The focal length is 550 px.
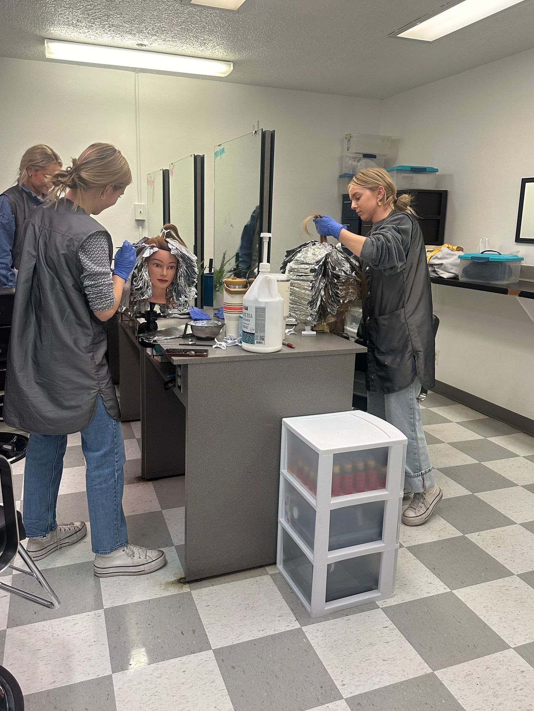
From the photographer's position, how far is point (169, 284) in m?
2.35

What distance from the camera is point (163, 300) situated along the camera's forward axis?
2.37m

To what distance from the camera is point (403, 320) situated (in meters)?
2.20

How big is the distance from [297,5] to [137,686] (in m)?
3.06

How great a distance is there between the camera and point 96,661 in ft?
5.20

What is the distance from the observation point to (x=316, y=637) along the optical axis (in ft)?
5.58

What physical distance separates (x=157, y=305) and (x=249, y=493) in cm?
95

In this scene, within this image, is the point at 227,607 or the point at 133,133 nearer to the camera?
the point at 227,607

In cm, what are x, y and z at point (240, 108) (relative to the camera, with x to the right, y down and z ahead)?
(-22, -209, 458)

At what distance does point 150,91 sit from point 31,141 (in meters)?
1.00

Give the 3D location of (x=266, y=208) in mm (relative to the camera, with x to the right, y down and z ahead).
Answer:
(-1, -667, 2456)

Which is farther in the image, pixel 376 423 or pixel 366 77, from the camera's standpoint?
pixel 366 77

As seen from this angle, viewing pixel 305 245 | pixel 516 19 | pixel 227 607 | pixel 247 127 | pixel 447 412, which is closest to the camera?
pixel 227 607

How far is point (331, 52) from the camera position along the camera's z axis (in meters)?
3.59

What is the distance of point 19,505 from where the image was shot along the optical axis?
2.44 m

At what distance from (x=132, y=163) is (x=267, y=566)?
138 inches

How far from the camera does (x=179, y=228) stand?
3618 millimetres

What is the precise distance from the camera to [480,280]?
11.4 ft

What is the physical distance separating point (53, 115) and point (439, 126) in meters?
2.96

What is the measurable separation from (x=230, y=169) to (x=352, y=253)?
1.20 meters

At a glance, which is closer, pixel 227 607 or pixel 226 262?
pixel 227 607

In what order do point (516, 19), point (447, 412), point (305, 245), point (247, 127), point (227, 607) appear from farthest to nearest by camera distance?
point (247, 127)
point (447, 412)
point (516, 19)
point (305, 245)
point (227, 607)

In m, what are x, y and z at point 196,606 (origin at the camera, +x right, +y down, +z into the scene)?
(-0.23, 0.83, 1.83)
